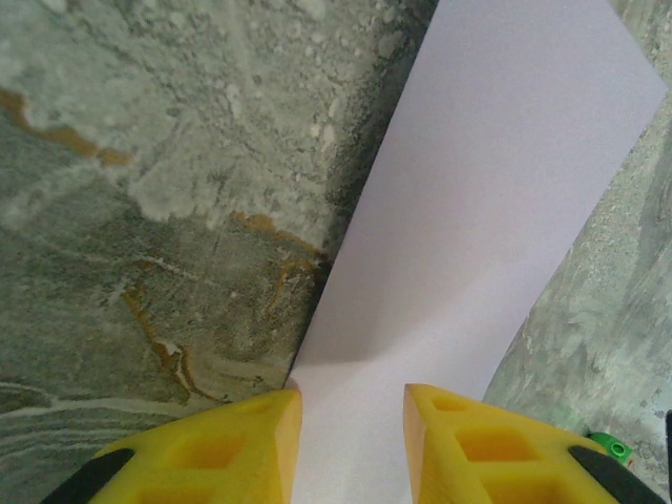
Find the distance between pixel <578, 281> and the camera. around 172 mm
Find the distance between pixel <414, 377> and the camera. around 120 mm
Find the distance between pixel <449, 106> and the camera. around 82 mm
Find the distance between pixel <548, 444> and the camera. around 63 mm
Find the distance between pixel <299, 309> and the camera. around 81 mm
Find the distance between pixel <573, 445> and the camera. around 62 mm
